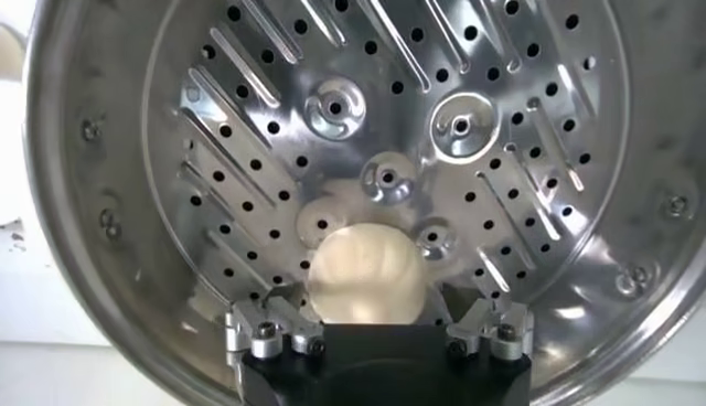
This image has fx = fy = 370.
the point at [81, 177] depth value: 15.7 centimetres
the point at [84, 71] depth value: 14.2 centimetres
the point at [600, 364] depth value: 20.3 centimetres
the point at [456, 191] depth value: 22.4 centimetres
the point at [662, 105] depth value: 18.5 centimetres
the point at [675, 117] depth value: 18.1 centimetres
